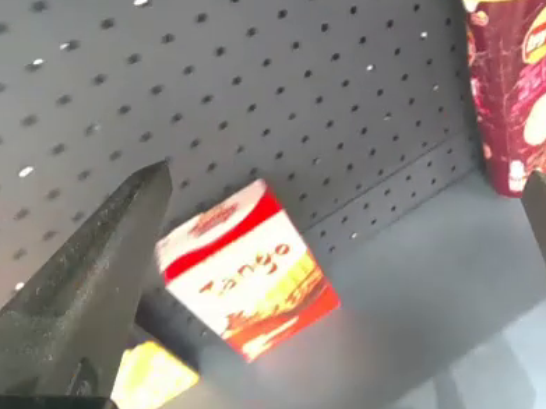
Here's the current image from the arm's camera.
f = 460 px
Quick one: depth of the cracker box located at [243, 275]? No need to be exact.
Depth: 34 centimetres.
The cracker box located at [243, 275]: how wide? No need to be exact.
The cracker box located at [243, 275]: about 10 centimetres.
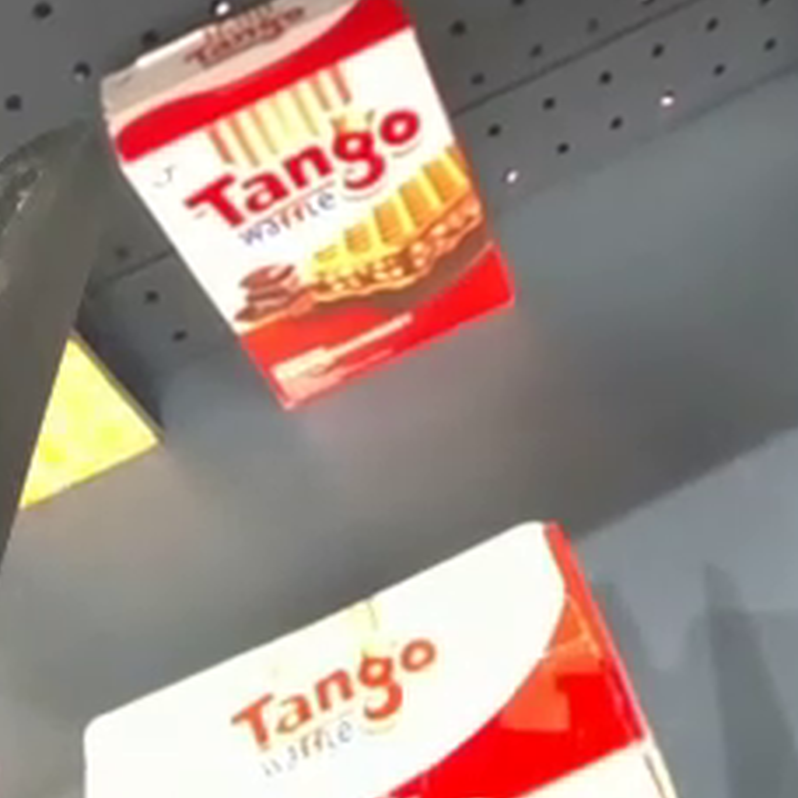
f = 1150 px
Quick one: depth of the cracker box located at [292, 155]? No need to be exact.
Depth: 36 centimetres.
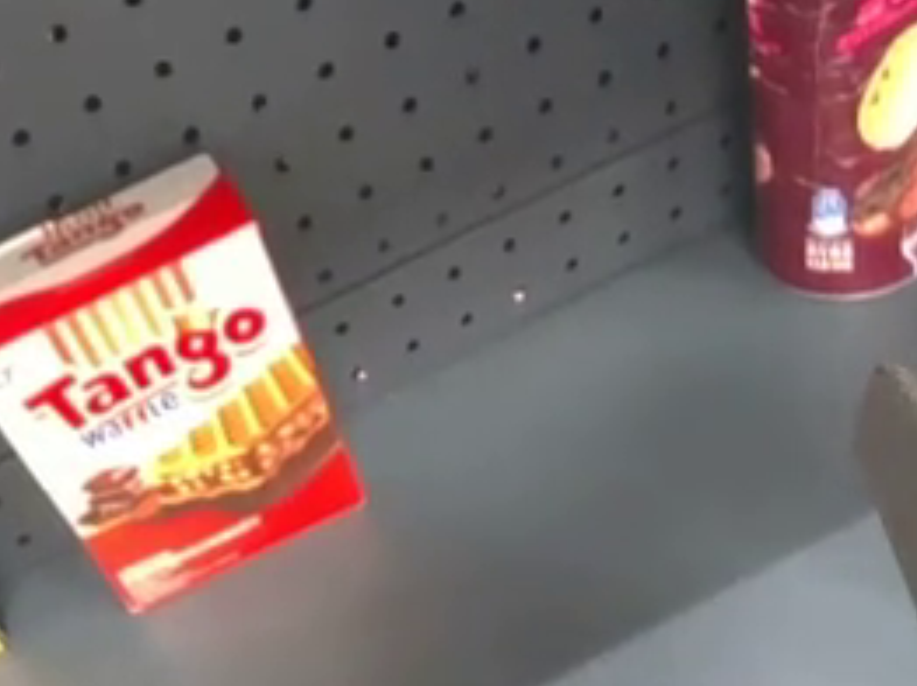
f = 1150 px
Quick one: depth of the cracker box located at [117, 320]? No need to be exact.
Depth: 34 centimetres.
